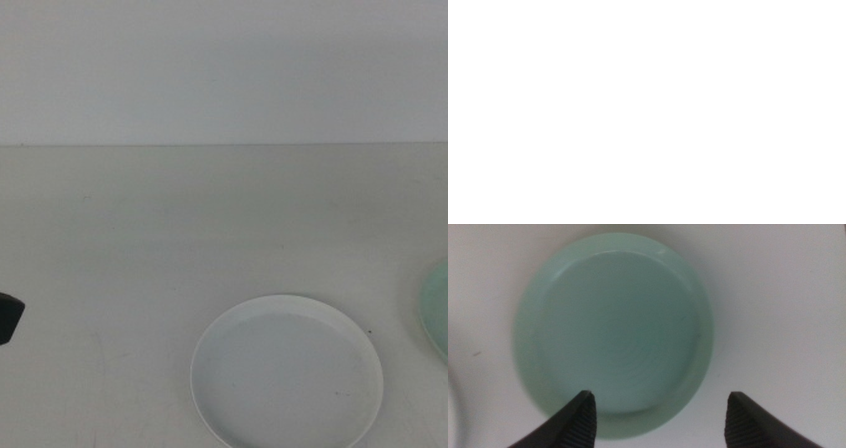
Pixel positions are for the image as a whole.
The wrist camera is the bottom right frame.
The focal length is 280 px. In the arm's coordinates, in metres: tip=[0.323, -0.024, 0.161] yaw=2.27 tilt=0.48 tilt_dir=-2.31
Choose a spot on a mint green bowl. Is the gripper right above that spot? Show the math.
Mint green bowl: at (613, 330)
Spot straight below the gripper: (664, 391)
Offset right in the image ≈ -0.049 m
Offset up in the image ≈ 0.058 m
Image right, in the arm's axes = (cos(yaw), sin(yaw)) = (cos(2.27), sin(2.27)) = (-0.644, 0.765)
Image up, in the arm's axes = (-sin(yaw), cos(yaw)) = (-0.765, -0.644)
Move = offset right × image right + offset up × image up = -0.049 × (-0.644, 0.765) + 0.058 × (-0.765, -0.644) = (-0.013, -0.075) m
Target = tip + move = (0.323, -0.024) + (-0.013, -0.075) = (0.310, -0.099) m
Length of the move = √((-0.013)² + (-0.075)²) = 0.076 m
Lined up (within 0.02 m)? 0.076 ≥ 0.02, so no
